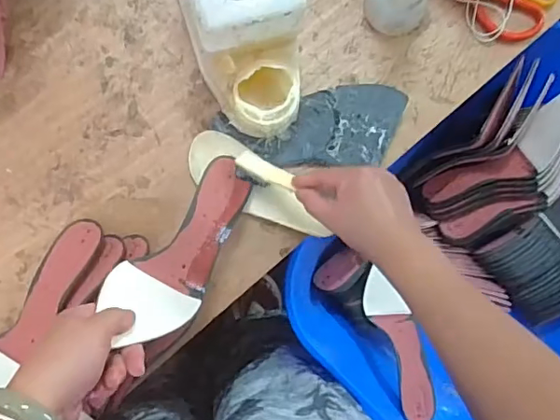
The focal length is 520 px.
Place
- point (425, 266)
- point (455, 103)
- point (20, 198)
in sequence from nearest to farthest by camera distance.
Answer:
point (425, 266) → point (20, 198) → point (455, 103)

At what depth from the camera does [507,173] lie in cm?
78.9

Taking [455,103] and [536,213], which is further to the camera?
[536,213]

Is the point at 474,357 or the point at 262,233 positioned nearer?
the point at 474,357

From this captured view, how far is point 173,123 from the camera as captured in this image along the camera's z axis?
22.86 inches

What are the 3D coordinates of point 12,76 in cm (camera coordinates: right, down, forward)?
(-29.3, -14.6, 55.9)

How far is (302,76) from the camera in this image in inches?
23.42

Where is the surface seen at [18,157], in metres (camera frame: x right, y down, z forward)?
(-0.287, -0.058, 0.557)

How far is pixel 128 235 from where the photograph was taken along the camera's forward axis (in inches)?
22.32

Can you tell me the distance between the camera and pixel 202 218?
0.529m

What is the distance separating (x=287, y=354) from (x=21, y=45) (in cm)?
52.7

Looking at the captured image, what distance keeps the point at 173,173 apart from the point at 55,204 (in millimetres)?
133

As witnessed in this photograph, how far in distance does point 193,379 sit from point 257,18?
0.689 meters

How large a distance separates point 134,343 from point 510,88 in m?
0.599

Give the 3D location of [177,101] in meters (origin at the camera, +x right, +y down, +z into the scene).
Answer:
(-0.116, -0.123, 0.581)

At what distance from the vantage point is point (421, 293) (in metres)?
0.423

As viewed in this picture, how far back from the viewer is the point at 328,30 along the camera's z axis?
23.75 inches

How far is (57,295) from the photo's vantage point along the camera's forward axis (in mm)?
530

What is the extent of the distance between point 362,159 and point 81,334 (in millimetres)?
350

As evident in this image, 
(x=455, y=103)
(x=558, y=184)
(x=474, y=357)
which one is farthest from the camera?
(x=558, y=184)

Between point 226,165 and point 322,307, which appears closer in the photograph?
point 226,165

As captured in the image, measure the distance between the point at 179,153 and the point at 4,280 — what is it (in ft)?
0.769

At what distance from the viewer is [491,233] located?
0.809 m
